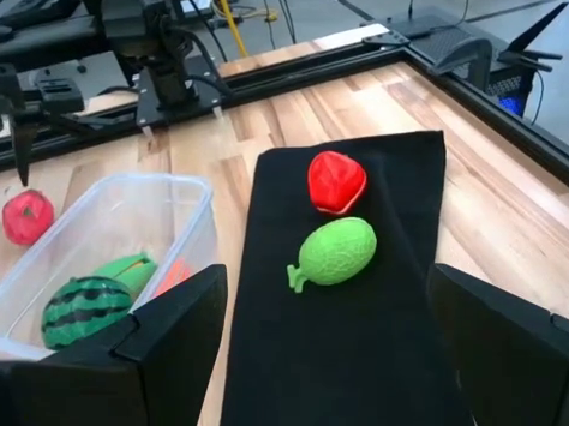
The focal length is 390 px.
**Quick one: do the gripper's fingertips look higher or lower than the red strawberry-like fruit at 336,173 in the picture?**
In the picture, the gripper's fingertips appear lower than the red strawberry-like fruit at 336,173.

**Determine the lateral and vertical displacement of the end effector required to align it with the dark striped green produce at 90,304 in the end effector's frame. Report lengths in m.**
The in-plane displacement from the gripper axis to the dark striped green produce at 90,304 amounts to 0.149 m left and 0.092 m down.

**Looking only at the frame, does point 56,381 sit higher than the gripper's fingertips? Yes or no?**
No.

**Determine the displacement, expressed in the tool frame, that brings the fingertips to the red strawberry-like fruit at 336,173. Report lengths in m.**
Using the gripper's own axes, the move from the fingertips to the red strawberry-like fruit at 336,173 is 0.026 m right, 0.040 m down and 0.267 m forward.

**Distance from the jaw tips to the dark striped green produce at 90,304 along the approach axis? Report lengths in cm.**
About 12.6 cm, forward only.

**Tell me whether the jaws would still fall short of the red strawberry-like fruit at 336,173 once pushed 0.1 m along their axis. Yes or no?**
Yes.

